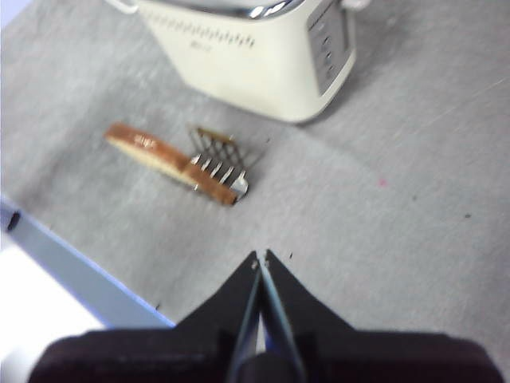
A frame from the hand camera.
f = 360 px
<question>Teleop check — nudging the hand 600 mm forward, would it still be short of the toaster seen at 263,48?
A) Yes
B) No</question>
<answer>B</answer>
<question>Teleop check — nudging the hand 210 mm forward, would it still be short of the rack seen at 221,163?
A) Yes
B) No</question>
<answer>A</answer>
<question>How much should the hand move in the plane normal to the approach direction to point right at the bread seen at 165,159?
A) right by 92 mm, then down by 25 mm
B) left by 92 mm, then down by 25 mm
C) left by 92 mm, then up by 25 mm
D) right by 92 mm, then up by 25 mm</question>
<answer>B</answer>
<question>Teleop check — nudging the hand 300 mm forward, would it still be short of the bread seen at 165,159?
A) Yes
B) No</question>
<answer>B</answer>
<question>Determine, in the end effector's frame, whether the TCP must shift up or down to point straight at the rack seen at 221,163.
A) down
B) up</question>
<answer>A</answer>
